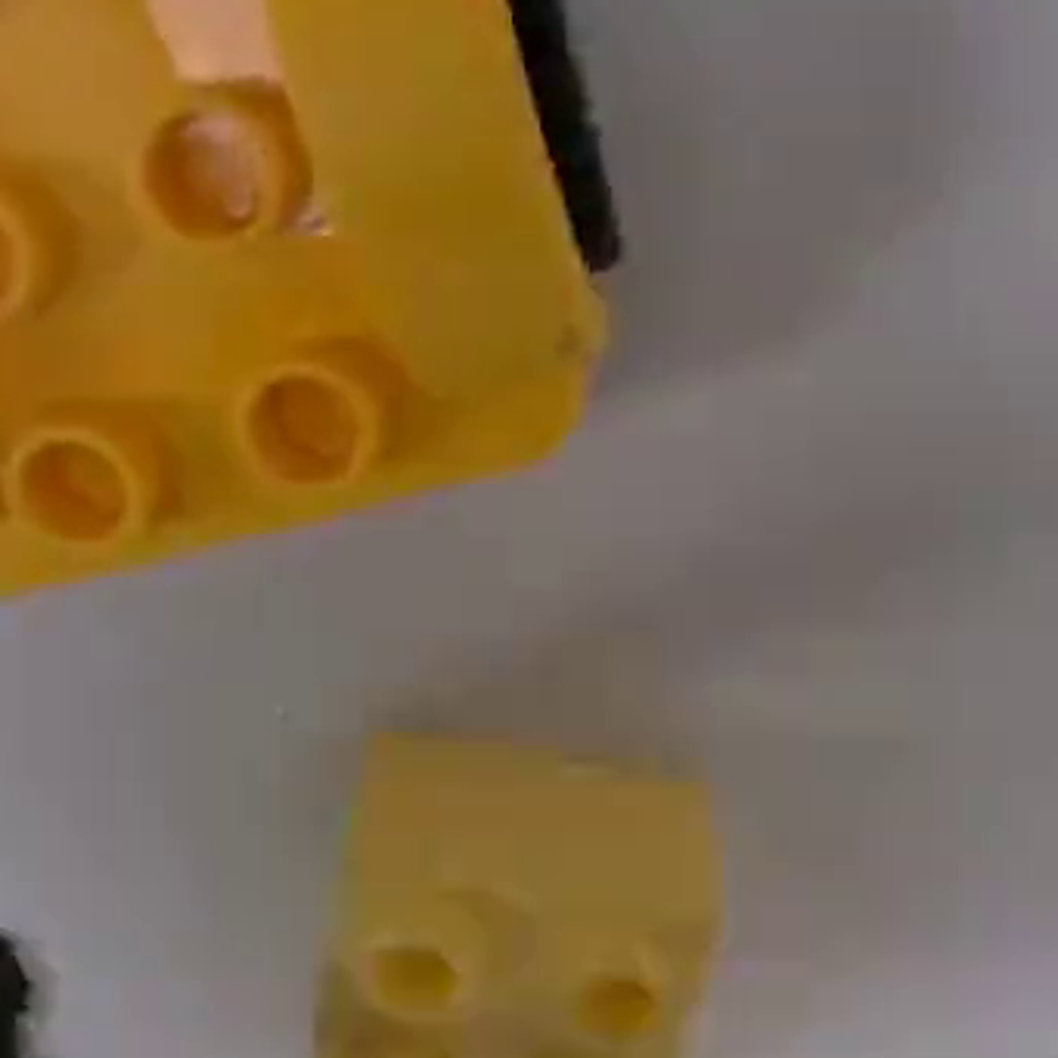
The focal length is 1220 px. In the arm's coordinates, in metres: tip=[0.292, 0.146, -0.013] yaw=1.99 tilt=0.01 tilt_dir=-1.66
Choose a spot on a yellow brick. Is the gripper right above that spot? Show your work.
Yellow brick: pixel (516, 950)
Where the gripper would land: (574, 962)
Gap right in the image ≈ -0.004 m
Gap up in the image ≈ 0.001 m
Image right, in the arm's axes = (cos(yaw), sin(yaw)) = (cos(1.99), sin(1.99)) = (-0.407, 0.913)
Image up, in the arm's axes = (-sin(yaw), cos(yaw)) = (-0.913, -0.407)
Move = gap right · image right + gap up · image up = -0.004 · (-0.407, 0.913) + 0.001 · (-0.913, -0.407) = (0.001, -0.004) m
Target = tip + move = (0.292, 0.146) + (0.001, -0.004) = (0.293, 0.142) m
Distance to move = √(0.001² + (-0.004)²) = 0.004 m
Lined up (within 0.02 m)? 0.004 < 0.02, so yes
